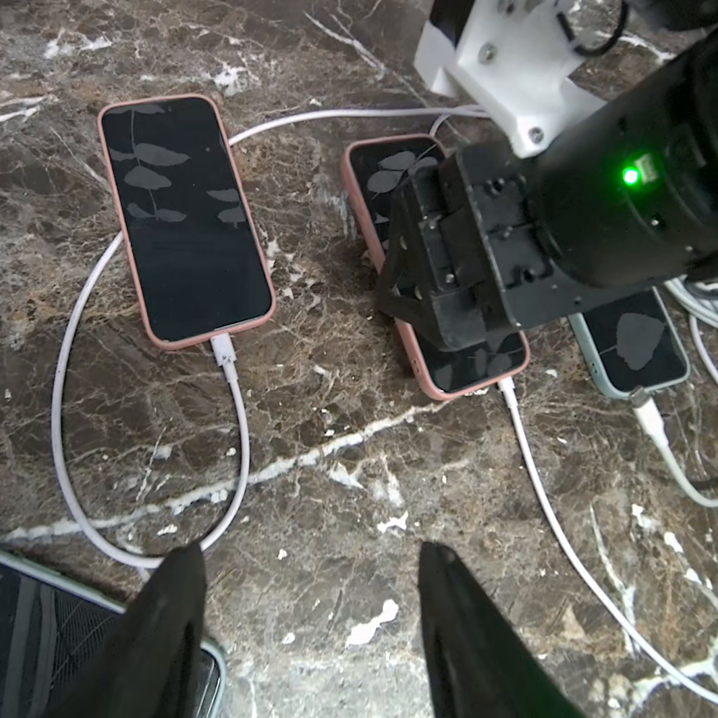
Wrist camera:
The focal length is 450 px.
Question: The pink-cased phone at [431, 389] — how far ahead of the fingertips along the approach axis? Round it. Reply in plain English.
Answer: In the pointing direction, the distance still to close between the jaws and the pink-cased phone at [431, 389] is 15 centimetres.

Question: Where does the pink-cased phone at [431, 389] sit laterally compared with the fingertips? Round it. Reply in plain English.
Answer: The TCP must translate sideways to align with the pink-cased phone at [431, 389], by 7 centimetres right.

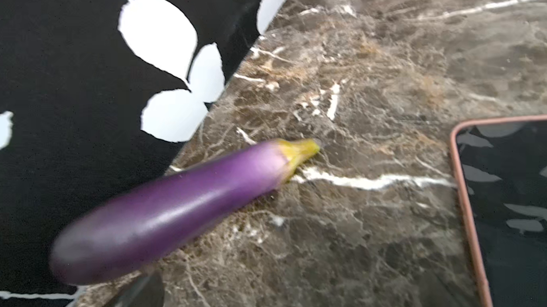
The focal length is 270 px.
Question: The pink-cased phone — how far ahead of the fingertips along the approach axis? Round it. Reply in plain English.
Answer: In the pointing direction, the distance still to close between the jaws and the pink-cased phone is 2 centimetres.

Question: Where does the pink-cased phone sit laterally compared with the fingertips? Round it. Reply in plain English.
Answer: The TCP must translate sideways to align with the pink-cased phone, by 10 centimetres right.

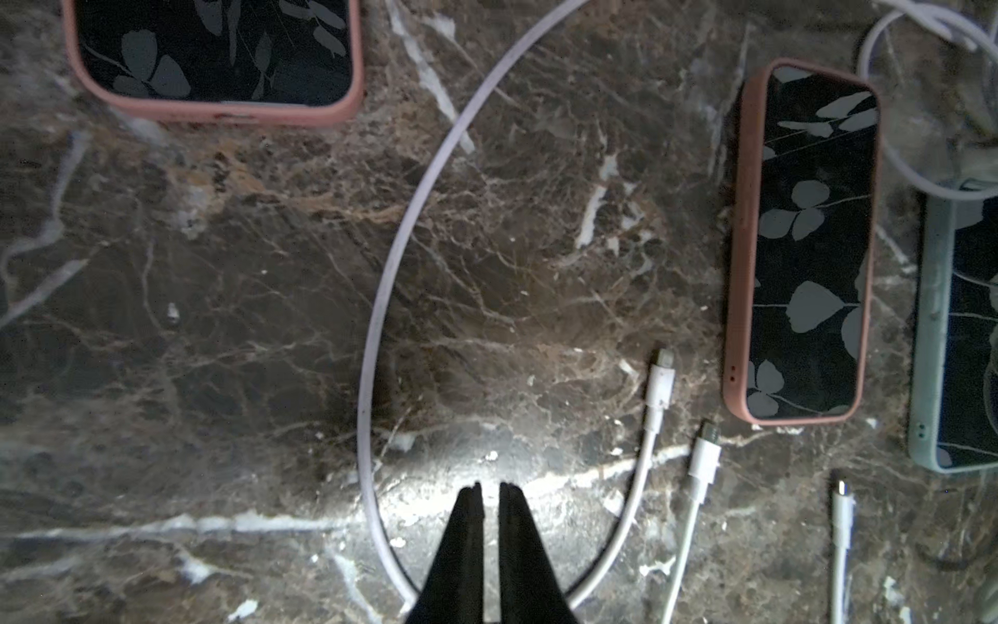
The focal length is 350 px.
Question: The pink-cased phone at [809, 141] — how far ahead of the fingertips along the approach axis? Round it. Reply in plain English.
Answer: In the pointing direction, the distance still to close between the jaws and the pink-cased phone at [809, 141] is 11 centimetres.

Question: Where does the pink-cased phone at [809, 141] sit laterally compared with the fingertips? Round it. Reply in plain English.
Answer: The TCP must translate sideways to align with the pink-cased phone at [809, 141], by 14 centimetres right.

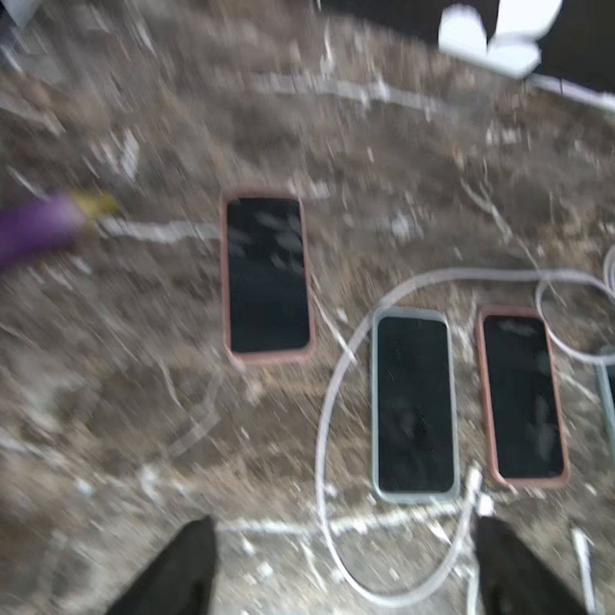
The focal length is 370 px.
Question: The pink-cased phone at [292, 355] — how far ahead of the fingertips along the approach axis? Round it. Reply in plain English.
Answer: In the pointing direction, the distance still to close between the jaws and the pink-cased phone at [292, 355] is 21 centimetres.

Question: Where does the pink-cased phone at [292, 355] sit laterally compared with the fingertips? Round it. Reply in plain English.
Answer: The TCP must translate sideways to align with the pink-cased phone at [292, 355], by 4 centimetres left.

